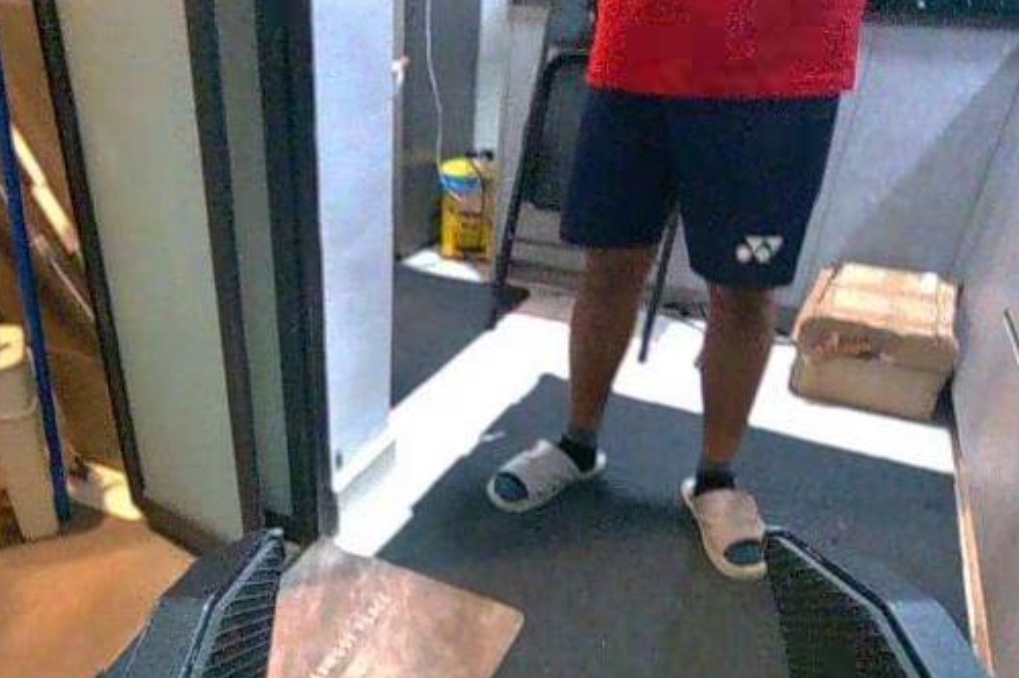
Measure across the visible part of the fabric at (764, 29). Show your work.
Physical size: about 33.2 cm
Endpoints: (597, 29), (858, 29)
Size in the image = 858 - 597 = 261 px
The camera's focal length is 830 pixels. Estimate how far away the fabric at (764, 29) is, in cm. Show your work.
Depth = focal length * physical size / size in the image = 830 * 33.2 / 261 = 105.6 cm
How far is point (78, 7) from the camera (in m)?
0.989
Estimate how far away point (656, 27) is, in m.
1.087
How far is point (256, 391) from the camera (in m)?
1.198
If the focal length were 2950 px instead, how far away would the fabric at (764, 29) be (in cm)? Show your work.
Depth = focal length * physical size / size in the image = 2950 * 33.2 / 261 = 375.2 cm
